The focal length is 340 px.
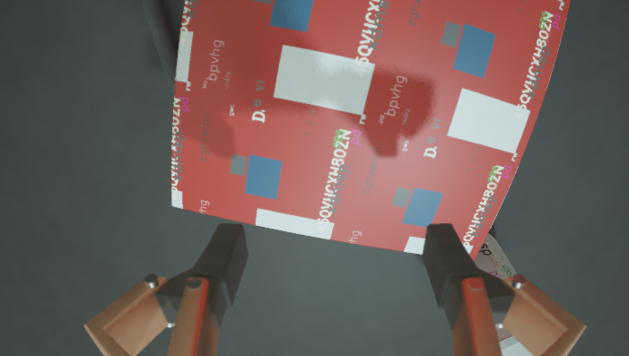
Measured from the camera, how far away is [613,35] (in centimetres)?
18.2

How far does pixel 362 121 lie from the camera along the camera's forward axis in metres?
0.161

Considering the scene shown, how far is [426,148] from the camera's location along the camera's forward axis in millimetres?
165

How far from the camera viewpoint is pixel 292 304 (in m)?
0.316

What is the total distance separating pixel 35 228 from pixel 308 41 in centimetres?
38.9

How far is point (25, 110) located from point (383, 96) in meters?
0.331

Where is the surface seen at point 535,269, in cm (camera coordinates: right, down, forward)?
(22.7, 9.7, 28.7)

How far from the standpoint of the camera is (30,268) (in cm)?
33.9

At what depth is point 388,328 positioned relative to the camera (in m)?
0.327

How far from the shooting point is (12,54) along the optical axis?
0.710 feet

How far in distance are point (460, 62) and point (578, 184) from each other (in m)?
0.208

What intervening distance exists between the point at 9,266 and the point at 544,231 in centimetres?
69.0

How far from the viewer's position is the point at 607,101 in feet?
0.681

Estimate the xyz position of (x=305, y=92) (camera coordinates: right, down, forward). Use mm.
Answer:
(-4, -40, 156)

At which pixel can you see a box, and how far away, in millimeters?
(362, 90), 154 millimeters
